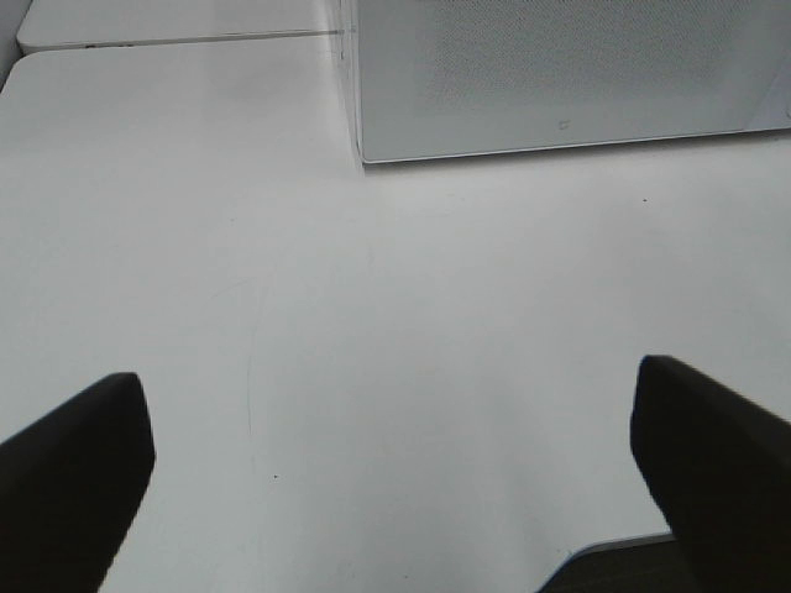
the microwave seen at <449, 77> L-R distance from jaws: Right: 4.8 centimetres
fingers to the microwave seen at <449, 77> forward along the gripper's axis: 38.8 centimetres
